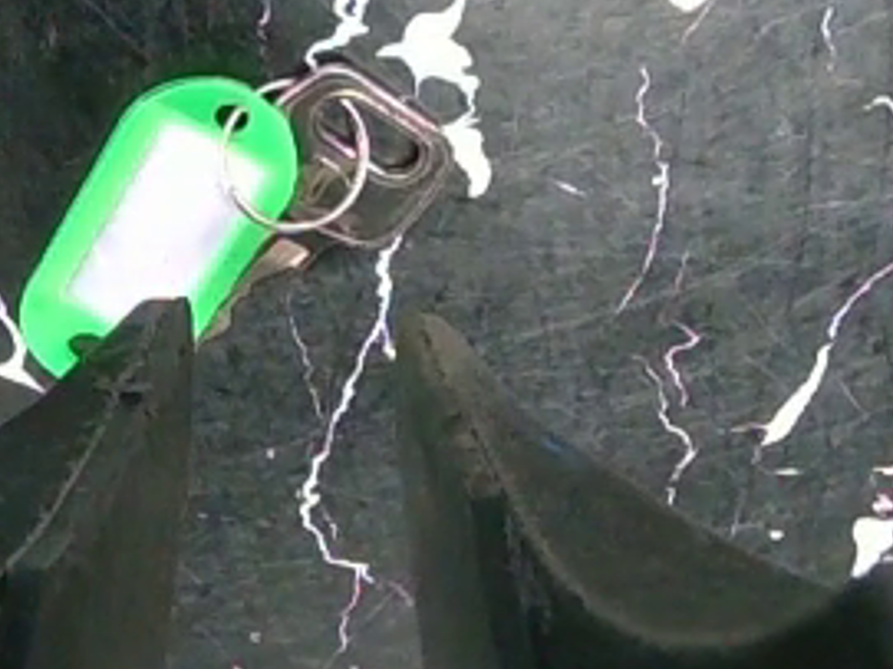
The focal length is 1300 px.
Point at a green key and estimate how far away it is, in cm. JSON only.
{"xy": [156, 229], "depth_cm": 15.6}
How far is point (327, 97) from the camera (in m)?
0.152
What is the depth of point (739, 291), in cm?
17.6
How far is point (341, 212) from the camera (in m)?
0.161
